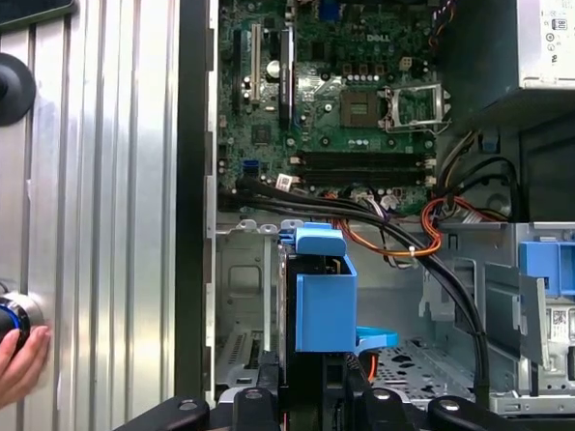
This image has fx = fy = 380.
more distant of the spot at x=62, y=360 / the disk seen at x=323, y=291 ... the spot at x=62, y=360
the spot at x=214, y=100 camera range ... 28 centimeters
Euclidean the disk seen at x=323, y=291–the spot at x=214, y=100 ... 20 centimeters
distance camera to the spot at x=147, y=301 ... 43 centimeters
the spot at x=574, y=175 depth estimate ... 35 centimeters
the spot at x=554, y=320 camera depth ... 28 centimeters
